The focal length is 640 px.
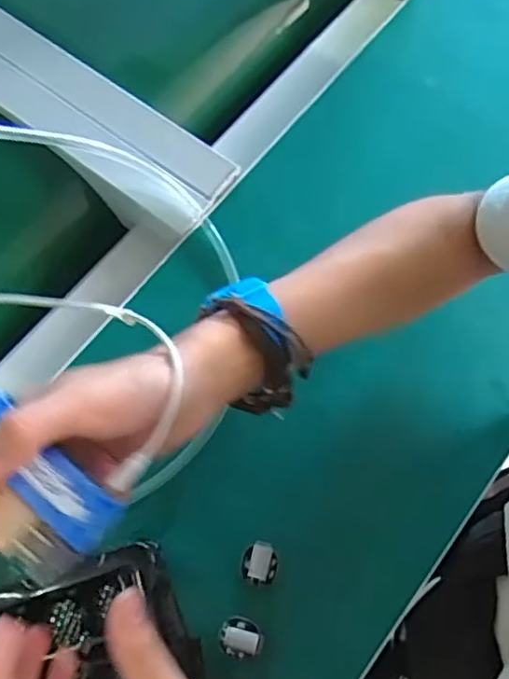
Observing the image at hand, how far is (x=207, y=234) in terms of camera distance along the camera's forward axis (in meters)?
0.514

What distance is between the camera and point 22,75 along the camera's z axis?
583 millimetres

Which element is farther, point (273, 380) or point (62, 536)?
point (273, 380)

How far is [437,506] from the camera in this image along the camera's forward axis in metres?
0.439

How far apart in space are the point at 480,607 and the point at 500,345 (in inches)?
7.75

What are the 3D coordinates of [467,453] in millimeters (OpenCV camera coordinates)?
(150, 83, 447)

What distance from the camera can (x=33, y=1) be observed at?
2.708 ft

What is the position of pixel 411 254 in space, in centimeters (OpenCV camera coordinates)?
(9.4, -4.9, 39.0)

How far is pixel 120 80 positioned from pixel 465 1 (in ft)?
1.585

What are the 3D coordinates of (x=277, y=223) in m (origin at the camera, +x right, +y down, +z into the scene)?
(0.019, -0.094, 0.546)

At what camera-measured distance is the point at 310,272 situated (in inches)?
14.30

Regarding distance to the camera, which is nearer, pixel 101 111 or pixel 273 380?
pixel 273 380

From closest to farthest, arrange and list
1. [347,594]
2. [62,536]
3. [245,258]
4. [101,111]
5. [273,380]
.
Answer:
[62,536], [273,380], [347,594], [245,258], [101,111]

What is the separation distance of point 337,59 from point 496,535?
18.11 inches

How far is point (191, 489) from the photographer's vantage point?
1.413 feet

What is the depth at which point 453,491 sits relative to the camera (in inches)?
17.29

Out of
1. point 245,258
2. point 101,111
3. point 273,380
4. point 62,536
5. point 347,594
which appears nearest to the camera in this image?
point 62,536

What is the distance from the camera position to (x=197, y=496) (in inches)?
16.96

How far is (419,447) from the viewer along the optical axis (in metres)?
0.444

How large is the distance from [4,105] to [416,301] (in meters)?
0.399

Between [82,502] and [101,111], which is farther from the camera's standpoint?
[101,111]

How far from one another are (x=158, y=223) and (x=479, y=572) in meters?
0.363
